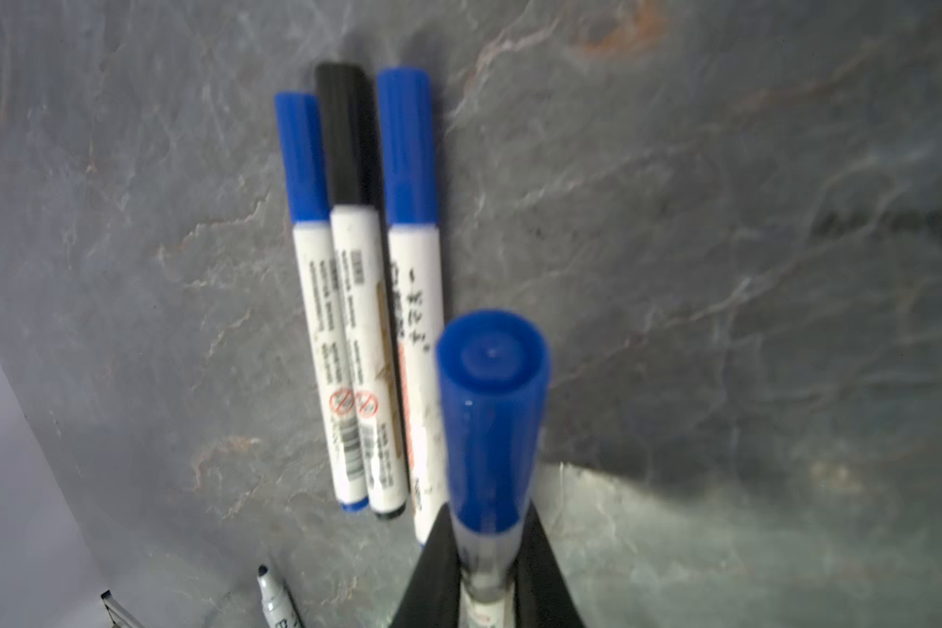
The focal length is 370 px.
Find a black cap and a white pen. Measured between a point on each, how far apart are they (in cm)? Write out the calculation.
Black cap: at (342, 85), depth ≈ 9.5 cm
White pen: at (403, 85), depth ≈ 8.6 cm
Gap across the image ≈ 1.9 cm
Depth gap = 9.5 - 8.6 = 0.9 cm
Total distance = √(gap across the image² + depth gap²) = √(1.9² + 0.9²) = 2.1 cm
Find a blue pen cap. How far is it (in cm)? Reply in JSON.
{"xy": [295, 105], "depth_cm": 10.5}
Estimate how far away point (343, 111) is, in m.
0.097
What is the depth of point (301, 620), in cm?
22.5
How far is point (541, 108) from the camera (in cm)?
8.4
